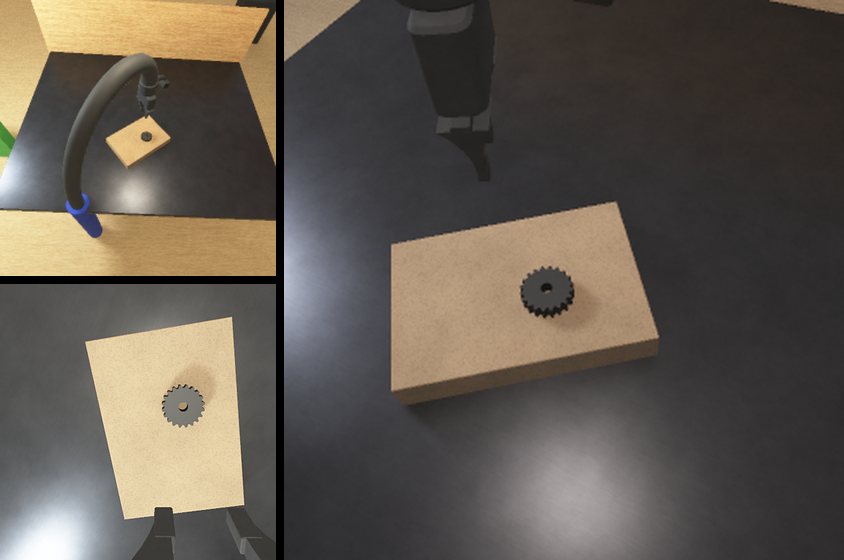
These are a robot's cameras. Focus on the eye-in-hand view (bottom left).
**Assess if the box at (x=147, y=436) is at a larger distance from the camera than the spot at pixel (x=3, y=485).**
Nope

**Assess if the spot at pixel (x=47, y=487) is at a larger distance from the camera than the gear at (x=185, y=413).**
Yep

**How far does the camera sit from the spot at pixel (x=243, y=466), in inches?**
13.5 inches or so.

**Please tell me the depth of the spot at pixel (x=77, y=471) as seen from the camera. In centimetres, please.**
About 37.1 centimetres.

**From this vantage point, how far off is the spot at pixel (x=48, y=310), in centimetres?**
Around 31.2 centimetres.

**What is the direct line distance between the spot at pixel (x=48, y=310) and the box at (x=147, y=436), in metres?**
My estimate is 0.211 metres.

